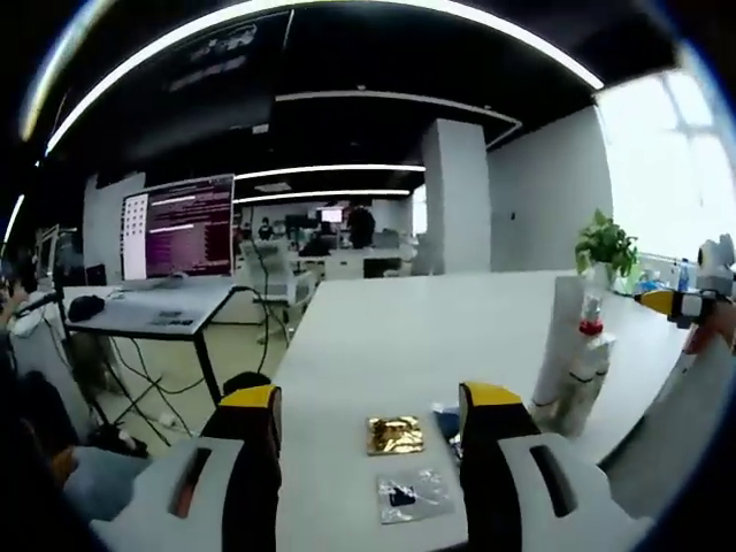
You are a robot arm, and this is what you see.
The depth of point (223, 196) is 0.44 metres.
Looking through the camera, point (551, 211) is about 2.52 metres away.
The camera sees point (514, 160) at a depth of 3.14 metres.
